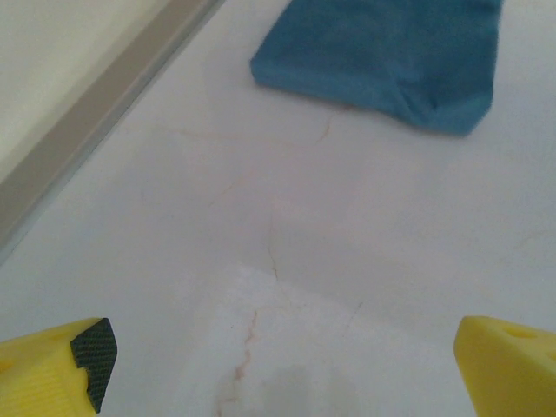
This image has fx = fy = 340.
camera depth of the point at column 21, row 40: 273 millimeters.
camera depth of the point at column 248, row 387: 216 millimeters.
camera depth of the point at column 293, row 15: 335 millimeters.
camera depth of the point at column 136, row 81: 351 millimeters.
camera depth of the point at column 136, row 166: 297 millimeters.
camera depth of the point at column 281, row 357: 224 millimeters.
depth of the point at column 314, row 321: 235 millimeters.
